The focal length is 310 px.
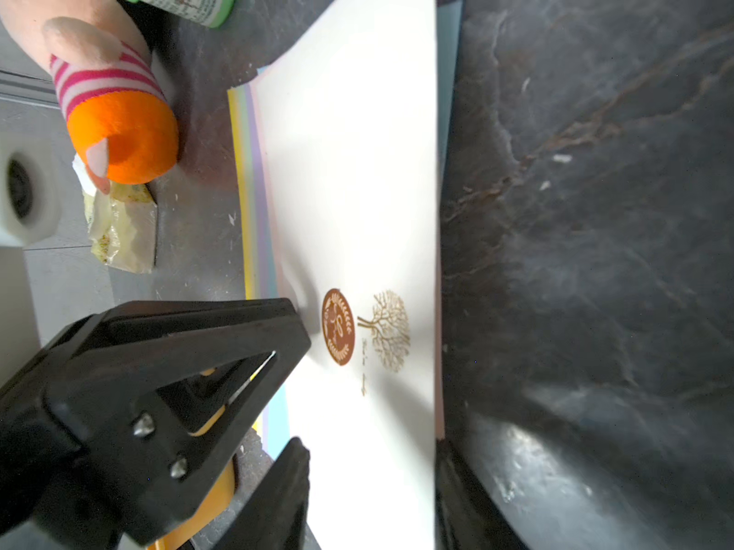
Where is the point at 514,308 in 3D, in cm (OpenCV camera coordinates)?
(4.6, 1.0, 9.5)

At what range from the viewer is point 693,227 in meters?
0.07

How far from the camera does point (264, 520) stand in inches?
2.57

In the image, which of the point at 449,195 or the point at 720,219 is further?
the point at 449,195

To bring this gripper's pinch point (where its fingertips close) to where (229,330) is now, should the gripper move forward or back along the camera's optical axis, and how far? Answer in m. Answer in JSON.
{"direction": "forward", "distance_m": 0.027}

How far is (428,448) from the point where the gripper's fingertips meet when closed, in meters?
0.03

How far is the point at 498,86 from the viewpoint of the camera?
3.52 inches

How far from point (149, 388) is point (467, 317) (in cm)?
10.9

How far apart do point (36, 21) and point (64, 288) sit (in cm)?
62.5

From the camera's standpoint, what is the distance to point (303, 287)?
0.16m

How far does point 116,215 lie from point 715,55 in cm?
40.9

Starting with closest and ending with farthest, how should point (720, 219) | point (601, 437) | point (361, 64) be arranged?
point (720, 219) → point (601, 437) → point (361, 64)

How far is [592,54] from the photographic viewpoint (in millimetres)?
74

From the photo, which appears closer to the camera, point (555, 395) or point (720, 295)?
point (720, 295)

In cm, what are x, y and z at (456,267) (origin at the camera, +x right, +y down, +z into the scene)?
(3.1, -0.3, 10.7)

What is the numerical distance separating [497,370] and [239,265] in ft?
0.59

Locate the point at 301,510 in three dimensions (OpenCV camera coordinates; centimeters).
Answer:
(-1.8, 5.9, 8.4)

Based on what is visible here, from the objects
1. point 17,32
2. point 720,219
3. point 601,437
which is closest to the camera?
point 720,219

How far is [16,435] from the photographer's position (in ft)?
0.29

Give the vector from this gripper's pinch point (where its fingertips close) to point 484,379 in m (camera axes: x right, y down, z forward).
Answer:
(0.037, -0.017, 0.010)

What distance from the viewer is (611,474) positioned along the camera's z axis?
8.3 cm

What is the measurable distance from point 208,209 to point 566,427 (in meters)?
0.25

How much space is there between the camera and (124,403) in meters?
0.10

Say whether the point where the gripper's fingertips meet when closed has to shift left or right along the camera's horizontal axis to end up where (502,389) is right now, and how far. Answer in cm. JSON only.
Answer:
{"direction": "right", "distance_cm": 4.2}

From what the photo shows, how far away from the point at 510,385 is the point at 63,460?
0.14 metres

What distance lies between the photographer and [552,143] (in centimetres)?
8.2

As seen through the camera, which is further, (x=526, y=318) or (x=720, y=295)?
(x=526, y=318)
